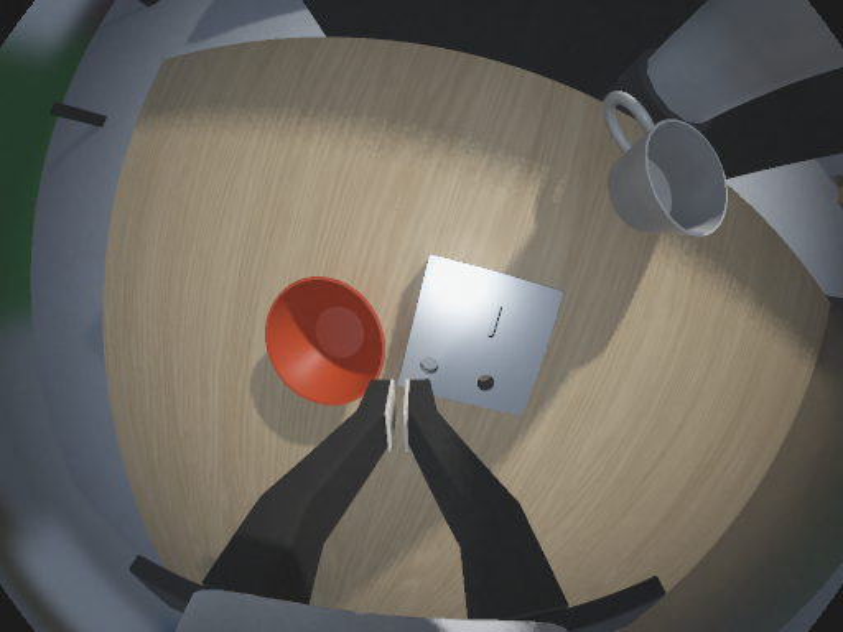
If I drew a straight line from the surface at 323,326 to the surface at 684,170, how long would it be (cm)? 31.6
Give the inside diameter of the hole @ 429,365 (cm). 1.3
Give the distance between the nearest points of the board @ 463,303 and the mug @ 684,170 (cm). 7.9
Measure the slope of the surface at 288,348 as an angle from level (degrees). 58
